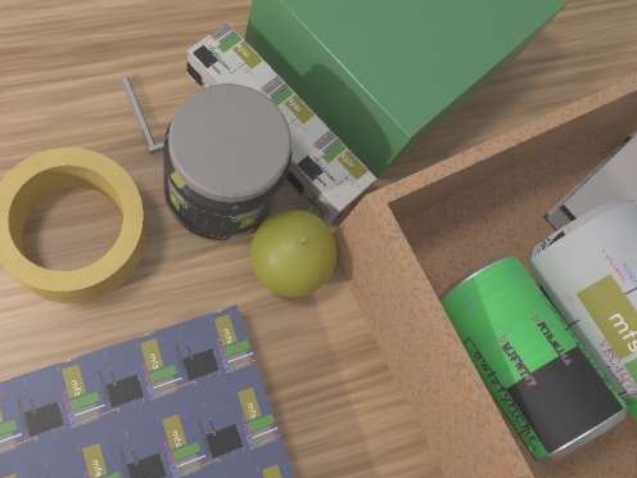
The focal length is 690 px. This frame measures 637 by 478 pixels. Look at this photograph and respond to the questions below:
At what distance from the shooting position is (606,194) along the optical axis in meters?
0.587

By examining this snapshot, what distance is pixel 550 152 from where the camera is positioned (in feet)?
2.028

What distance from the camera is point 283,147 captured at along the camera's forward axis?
457mm

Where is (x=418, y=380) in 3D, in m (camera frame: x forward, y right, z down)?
(0.498, 0.070, 0.099)

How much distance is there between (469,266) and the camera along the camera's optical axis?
22.61 inches

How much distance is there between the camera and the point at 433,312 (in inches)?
17.05

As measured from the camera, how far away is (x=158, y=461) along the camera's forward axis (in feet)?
1.514

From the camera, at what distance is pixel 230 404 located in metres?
0.480

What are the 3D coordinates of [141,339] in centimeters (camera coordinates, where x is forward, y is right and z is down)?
(47.8, -12.1, 6.9)

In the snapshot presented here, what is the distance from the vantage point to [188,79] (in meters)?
0.569

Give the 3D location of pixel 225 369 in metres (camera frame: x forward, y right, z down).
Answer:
(0.485, -0.064, 0.089)

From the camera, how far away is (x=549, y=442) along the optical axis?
43.1 cm
